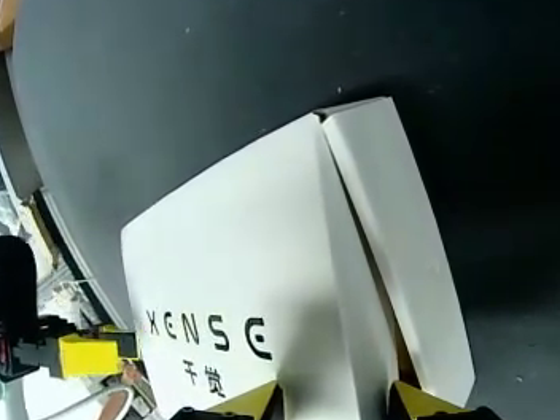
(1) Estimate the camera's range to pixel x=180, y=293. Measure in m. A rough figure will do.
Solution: 0.16
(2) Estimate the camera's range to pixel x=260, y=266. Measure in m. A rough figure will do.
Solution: 0.11
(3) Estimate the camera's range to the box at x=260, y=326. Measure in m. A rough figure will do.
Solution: 0.11
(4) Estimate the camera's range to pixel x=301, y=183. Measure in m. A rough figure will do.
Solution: 0.09
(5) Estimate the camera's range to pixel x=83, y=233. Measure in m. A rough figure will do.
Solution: 0.52
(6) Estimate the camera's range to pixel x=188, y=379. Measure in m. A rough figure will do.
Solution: 0.16
